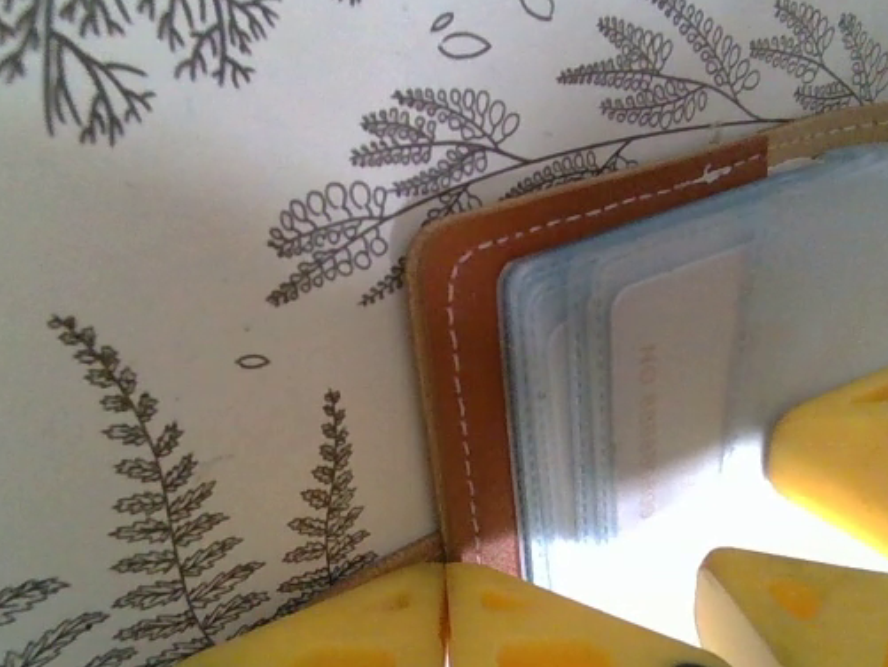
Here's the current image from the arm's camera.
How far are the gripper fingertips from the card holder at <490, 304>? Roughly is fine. roughly 4 cm
